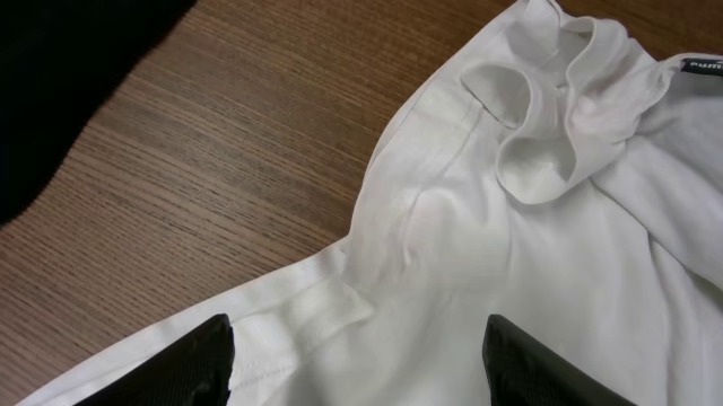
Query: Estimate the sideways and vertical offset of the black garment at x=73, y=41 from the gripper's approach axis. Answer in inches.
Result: 5.1 inches left, 2.6 inches up
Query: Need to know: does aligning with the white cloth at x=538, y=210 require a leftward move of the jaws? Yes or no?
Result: No
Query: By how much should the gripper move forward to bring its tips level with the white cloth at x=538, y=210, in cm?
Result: Roughly 6.6 centimetres
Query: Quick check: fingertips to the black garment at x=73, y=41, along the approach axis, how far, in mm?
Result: Roughly 108 millimetres
